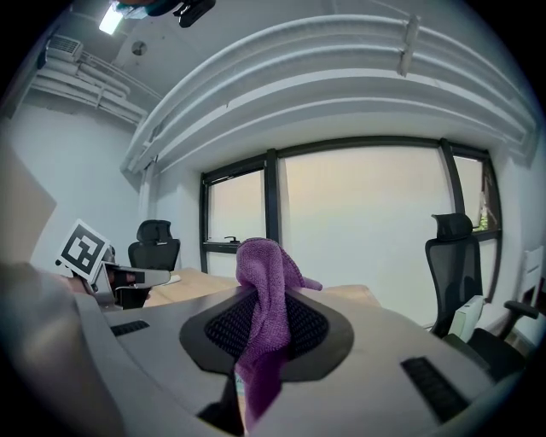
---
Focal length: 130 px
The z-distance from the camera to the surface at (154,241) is 80.1 cm.
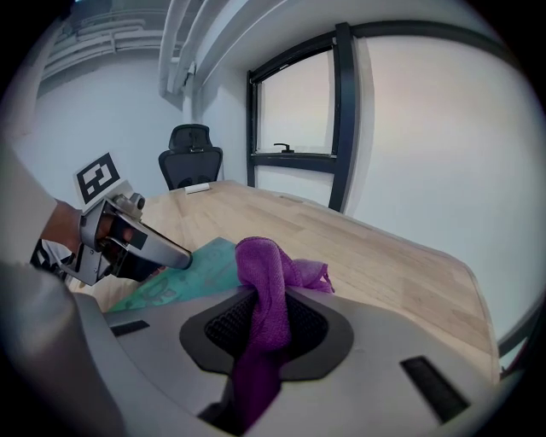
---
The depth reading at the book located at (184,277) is 13.1 cm.
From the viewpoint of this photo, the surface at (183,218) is 35.4 cm away.
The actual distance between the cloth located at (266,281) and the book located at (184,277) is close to 10.9 cm.
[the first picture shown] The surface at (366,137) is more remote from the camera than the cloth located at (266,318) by 71.9 cm.
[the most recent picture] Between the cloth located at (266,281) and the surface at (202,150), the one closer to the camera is the cloth located at (266,281).
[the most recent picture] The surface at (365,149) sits 53.4 cm from the camera.
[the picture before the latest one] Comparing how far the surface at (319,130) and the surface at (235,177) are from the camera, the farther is the surface at (235,177).
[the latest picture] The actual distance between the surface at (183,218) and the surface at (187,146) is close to 69.9 cm.
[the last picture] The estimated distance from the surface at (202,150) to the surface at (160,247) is 96.2 cm.
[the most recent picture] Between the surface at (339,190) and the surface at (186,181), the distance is 105.9 cm.
